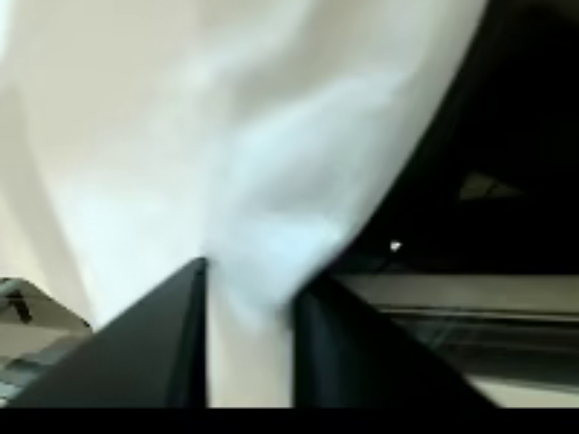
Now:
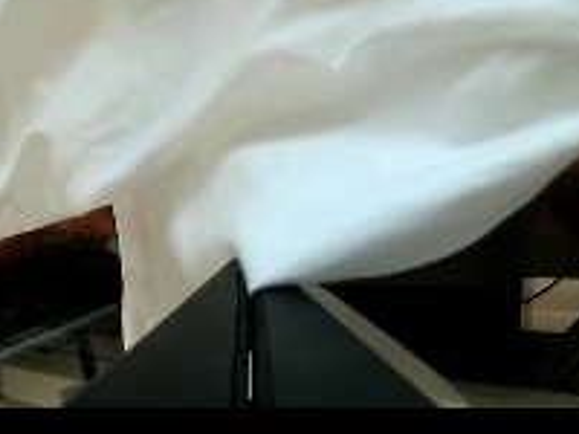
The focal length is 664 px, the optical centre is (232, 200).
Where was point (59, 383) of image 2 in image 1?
[2, 326]
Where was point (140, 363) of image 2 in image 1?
on the gripper
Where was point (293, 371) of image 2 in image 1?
on the gripper
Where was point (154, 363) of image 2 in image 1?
on the gripper
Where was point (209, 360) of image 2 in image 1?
on the gripper
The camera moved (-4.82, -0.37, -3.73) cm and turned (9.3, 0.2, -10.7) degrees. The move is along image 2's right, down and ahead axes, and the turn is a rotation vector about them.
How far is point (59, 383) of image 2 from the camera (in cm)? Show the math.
In image 1: (2, 326)
Lens distortion: small
With the camera's turn undone = (2, 326) rotated by (-9.3, -0.2, 10.7) degrees = (-40, 394)
Parallax in x = -40 − 59 = -99 px
Pixels from centre = -40 − 232 = -272 px
Depth = (focal length × move right − pixels from centre × move ahead) / parallax = (664 × (-4.82) − (-272) × (-3.73)) / (-99) = (-3200.48 − 1014.56) / (-99) = -4215.04 / (-99) = 42.6 cm
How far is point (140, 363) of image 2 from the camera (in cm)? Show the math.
In image 1: it moves with the camera, so can't triangulate
Depth ≈ 10.9 cm
